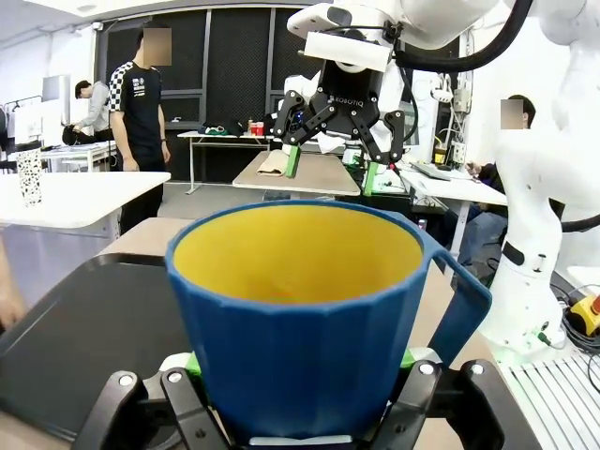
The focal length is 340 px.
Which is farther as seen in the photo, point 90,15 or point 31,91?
point 31,91

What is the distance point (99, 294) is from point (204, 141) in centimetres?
378.3

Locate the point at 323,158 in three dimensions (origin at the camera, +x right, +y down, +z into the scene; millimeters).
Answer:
(176, -515, 2391)

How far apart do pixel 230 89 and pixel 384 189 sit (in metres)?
3.426

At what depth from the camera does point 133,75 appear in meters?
1.670

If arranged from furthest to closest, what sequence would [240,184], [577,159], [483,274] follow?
1. [483,274]
2. [240,184]
3. [577,159]

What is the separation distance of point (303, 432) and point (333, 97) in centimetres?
36.7

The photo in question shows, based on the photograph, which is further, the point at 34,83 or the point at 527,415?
the point at 34,83

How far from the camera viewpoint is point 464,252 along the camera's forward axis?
226.4 cm

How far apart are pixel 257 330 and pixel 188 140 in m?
4.498

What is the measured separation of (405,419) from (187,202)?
393.9cm

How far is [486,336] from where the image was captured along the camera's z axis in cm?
56.2

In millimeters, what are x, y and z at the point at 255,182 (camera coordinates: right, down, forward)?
(-201, -222, 1535)

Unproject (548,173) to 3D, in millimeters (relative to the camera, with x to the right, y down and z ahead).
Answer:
(397, -91, 433)

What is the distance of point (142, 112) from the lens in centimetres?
174.3

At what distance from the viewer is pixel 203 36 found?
13.113 ft

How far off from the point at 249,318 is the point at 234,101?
184.82 inches

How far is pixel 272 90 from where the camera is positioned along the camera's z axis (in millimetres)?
4302

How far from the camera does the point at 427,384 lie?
0.287 ft

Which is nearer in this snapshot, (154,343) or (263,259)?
(263,259)

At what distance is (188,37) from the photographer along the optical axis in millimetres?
3989

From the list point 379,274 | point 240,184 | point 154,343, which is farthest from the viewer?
point 240,184

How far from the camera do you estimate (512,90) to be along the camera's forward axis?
320.3 centimetres
